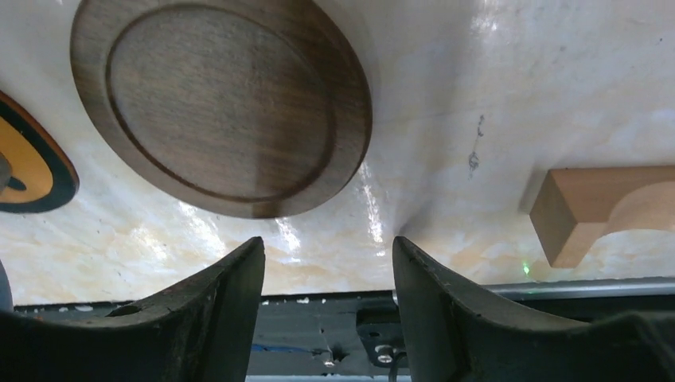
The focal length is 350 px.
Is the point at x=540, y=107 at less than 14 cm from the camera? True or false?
True.
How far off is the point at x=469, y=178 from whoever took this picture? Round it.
The depth is 12 cm.
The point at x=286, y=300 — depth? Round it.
Its depth is about 20 cm.
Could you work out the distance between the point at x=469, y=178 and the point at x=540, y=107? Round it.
About 3 cm.
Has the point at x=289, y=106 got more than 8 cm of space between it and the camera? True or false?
True.
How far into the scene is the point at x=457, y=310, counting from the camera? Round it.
About 7 cm from the camera.
